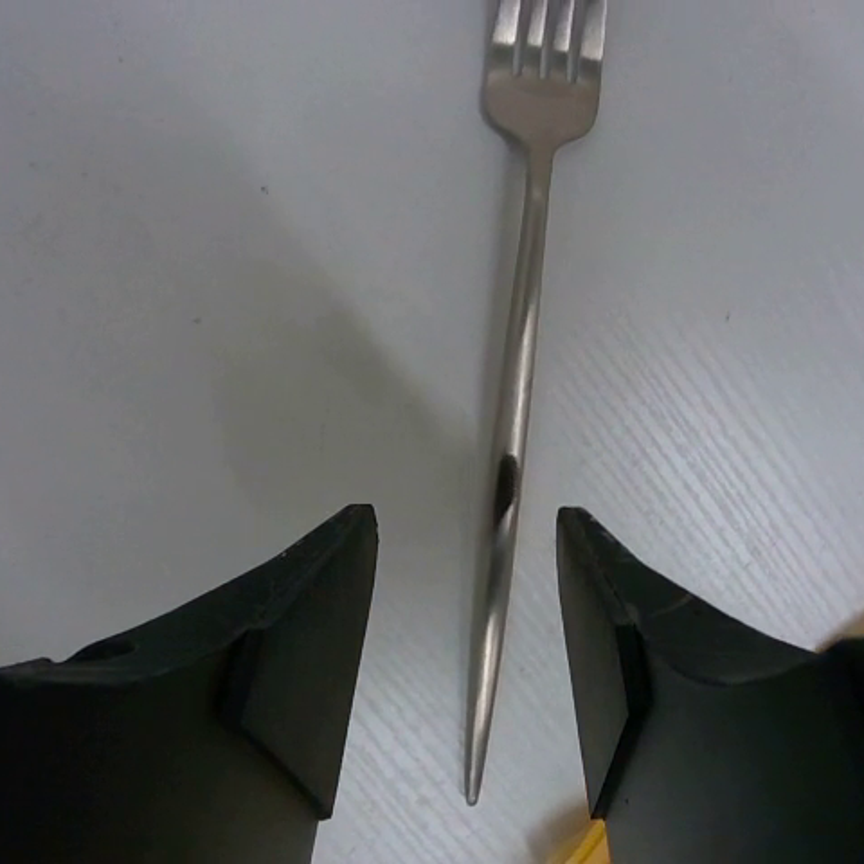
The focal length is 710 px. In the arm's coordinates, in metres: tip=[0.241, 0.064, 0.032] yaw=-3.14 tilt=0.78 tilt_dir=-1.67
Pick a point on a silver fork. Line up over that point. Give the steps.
Silver fork: pixel (544, 54)
Spot straight below the gripper: (468, 494)
Offset right in the picture ≈ 0.018 m
Offset up in the picture ≈ 0.104 m
Picture right, in the arm's axes = (cos(yaw), sin(yaw)) = (cos(-3.14), sin(-3.14)) = (-1.000, -0.002)
Picture up, in the arm's axes = (-sin(yaw), cos(yaw)) = (0.002, -1.000)
Move = offset right × picture right + offset up × picture up = 0.018 × (-1.000, -0.002) + 0.104 × (0.002, -1.000) = (-0.018, -0.104) m
Goal = tip + move = (0.241, 0.064) + (-0.018, -0.104) = (0.223, -0.040) m
Distance to move = √((-0.018)² + (-0.104)²) = 0.106 m
Lined up before moving (within 0.02 m)? 0.106 ≥ 0.02, so no
